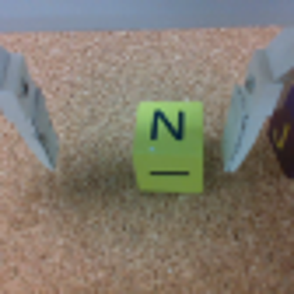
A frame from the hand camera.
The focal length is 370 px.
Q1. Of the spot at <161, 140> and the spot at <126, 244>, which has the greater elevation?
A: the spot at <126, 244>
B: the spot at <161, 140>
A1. B

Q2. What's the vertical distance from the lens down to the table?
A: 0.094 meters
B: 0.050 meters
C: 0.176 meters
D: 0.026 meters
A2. C

